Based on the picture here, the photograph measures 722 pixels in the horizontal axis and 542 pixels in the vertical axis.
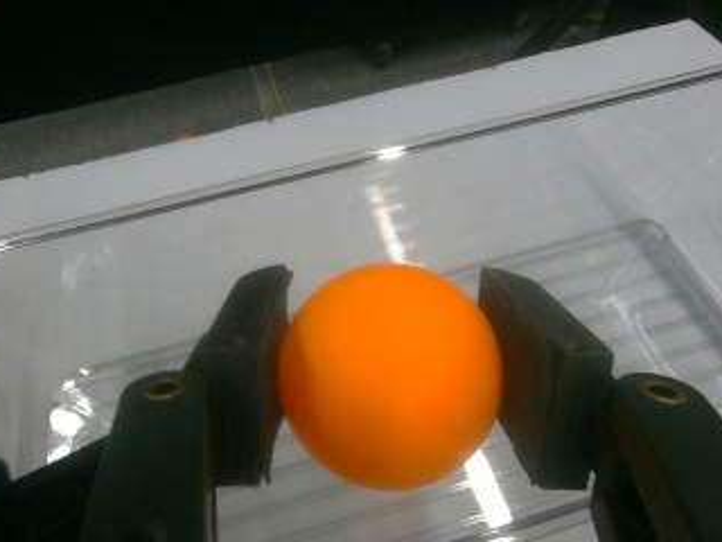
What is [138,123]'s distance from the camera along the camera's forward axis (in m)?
1.217

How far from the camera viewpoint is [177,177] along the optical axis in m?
0.232

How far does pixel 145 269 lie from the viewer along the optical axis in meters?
0.196

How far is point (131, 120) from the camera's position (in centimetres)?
121.9

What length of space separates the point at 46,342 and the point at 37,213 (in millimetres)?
75

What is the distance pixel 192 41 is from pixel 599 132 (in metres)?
0.997

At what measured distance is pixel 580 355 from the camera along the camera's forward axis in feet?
0.229

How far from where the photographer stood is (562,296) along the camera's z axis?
0.190 metres

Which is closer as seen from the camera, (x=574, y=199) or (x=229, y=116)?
(x=574, y=199)

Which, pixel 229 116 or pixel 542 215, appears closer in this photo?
pixel 542 215

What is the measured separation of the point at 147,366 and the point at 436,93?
7.67 inches

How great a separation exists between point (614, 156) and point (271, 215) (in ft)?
0.500

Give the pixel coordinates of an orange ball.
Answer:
(386,376)

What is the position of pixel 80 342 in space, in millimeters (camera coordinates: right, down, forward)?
(-106, 27, 180)

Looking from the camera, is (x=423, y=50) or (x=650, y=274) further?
(x=423, y=50)

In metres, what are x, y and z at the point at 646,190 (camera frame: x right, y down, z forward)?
(0.120, -0.034, 0.211)

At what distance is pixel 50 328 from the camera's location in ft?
0.590

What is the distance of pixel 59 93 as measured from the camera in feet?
3.328
